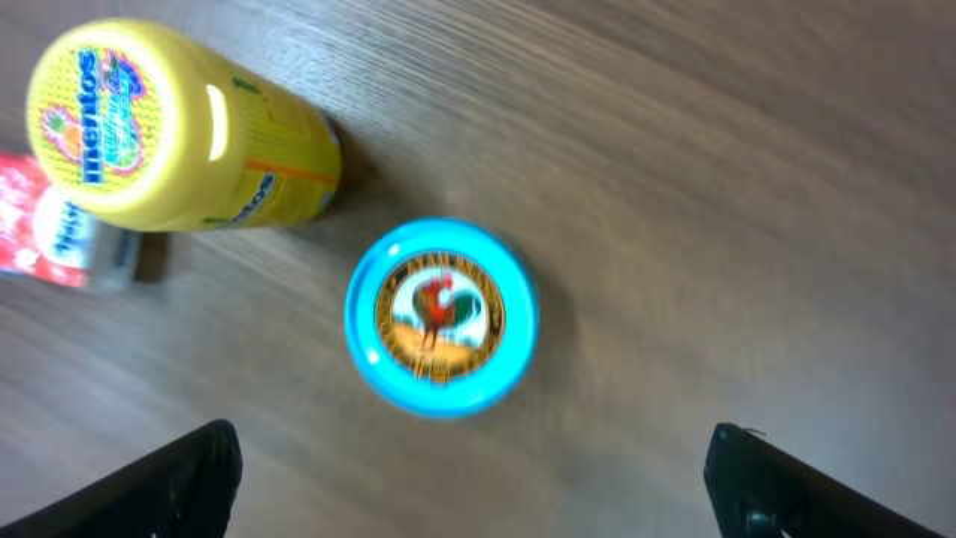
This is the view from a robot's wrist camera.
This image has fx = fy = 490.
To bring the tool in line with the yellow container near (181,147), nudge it left.
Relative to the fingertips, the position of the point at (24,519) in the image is lower.
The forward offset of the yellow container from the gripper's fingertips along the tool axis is 5.1 centimetres.
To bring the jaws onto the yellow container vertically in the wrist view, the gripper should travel 4.8 centimetres up.
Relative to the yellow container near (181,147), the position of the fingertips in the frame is lower.
